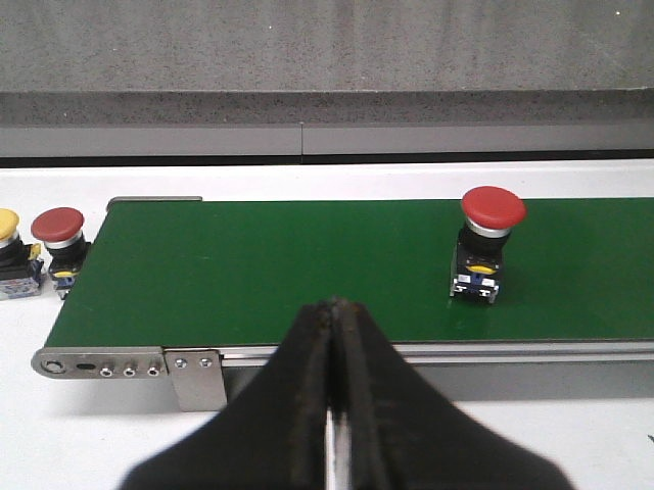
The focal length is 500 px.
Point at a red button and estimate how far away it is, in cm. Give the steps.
Position in the image: (496, 208)
Edges: (462, 200), (524, 215)
Size in pixels = √((524 - 462)² + (215 - 200)²) = 64 px
Physical size ≈ 4.0 cm
Depth = focal length × physical size / size in pixels = 500 × 4.0 / 64 = 31.2 cm
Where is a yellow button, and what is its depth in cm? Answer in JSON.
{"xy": [7, 216], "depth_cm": 40.0}
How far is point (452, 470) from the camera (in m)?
0.055
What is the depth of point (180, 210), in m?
0.417
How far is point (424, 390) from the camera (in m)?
0.075
